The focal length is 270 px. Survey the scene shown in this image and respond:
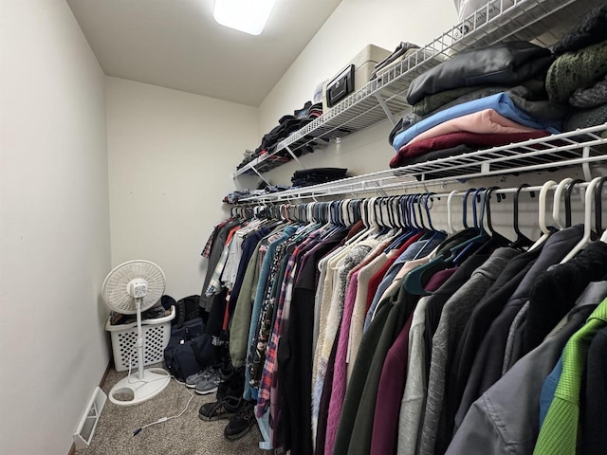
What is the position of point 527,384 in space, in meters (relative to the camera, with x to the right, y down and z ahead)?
(0.27, 0.19, 0.33)

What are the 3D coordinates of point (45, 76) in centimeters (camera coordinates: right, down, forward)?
(-120, -71, 126)

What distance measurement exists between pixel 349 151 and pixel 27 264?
4.98 feet

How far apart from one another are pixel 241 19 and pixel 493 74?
4.75ft

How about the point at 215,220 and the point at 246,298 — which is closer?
the point at 246,298

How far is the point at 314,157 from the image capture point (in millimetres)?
1900

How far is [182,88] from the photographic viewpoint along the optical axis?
2.61 m

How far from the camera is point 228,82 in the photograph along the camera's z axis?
8.14ft

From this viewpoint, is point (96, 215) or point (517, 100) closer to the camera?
point (517, 100)

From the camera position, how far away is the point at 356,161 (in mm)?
1487

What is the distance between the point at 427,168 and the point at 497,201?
286 mm

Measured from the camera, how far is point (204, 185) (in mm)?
2777

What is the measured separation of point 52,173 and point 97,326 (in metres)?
1.16

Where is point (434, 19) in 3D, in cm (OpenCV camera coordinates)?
(51, -80, 104)

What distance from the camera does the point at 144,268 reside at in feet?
6.52

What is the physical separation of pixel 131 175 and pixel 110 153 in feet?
0.80

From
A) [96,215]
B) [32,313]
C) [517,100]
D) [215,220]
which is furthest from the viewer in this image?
[215,220]

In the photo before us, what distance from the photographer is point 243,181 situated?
296 cm

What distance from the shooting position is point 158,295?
2.04 meters

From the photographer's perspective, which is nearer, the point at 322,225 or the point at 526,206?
the point at 526,206

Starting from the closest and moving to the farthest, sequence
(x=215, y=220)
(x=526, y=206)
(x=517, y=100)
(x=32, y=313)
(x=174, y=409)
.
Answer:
(x=517, y=100)
(x=526, y=206)
(x=32, y=313)
(x=174, y=409)
(x=215, y=220)

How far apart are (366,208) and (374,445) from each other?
725 millimetres

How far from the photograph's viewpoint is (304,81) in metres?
2.01
